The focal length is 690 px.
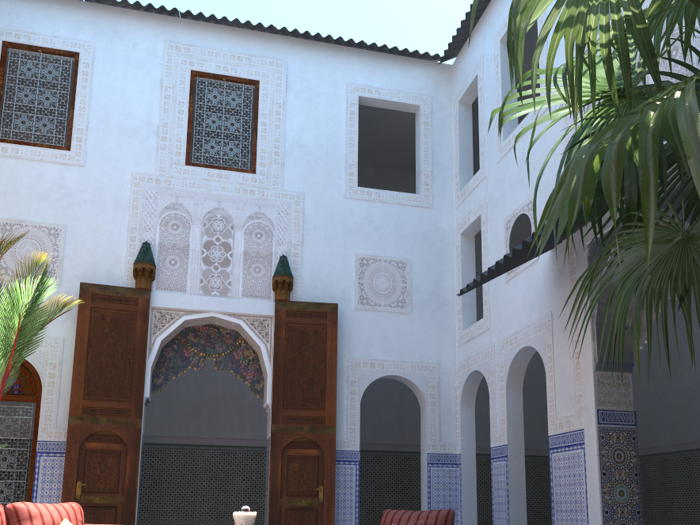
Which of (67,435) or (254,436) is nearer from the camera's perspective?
(67,435)

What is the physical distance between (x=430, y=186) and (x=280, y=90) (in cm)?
173

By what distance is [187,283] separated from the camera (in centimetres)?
625

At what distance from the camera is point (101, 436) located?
18.2ft

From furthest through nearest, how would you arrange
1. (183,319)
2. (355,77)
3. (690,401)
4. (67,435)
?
(690,401) → (355,77) → (183,319) → (67,435)

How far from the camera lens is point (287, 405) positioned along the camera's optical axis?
236 inches

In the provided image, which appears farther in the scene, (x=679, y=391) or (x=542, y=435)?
(x=542, y=435)

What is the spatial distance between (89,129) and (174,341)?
2034 mm

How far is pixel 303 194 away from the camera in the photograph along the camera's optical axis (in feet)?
22.4

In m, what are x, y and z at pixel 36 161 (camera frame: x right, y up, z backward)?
(-2.74, 0.86, -6.32)

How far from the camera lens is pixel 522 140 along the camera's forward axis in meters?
5.83

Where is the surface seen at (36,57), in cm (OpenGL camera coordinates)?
(-327, 209, -773)

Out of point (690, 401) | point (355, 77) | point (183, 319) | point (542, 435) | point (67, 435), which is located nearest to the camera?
point (67, 435)

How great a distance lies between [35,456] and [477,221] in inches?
172

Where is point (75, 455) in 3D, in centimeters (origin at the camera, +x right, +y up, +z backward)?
(-222, -154, -543)

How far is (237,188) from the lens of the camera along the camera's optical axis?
668 cm

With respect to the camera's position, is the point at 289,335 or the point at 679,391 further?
the point at 679,391

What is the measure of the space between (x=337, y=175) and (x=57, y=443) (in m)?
3.54

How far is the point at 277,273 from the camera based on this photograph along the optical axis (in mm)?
6379

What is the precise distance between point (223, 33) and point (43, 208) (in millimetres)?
2454

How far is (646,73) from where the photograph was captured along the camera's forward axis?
2.87 meters

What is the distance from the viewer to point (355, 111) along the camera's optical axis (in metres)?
7.26

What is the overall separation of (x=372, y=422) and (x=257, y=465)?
1536mm
